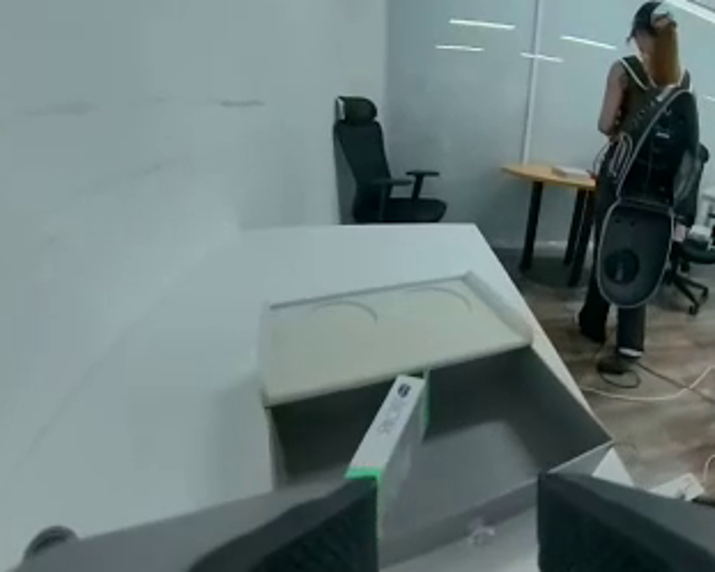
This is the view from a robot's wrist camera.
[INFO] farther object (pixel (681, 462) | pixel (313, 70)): pixel (313, 70)
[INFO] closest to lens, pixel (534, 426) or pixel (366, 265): pixel (534, 426)
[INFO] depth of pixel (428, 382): 28.1 cm
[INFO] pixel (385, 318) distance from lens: 33.9 cm
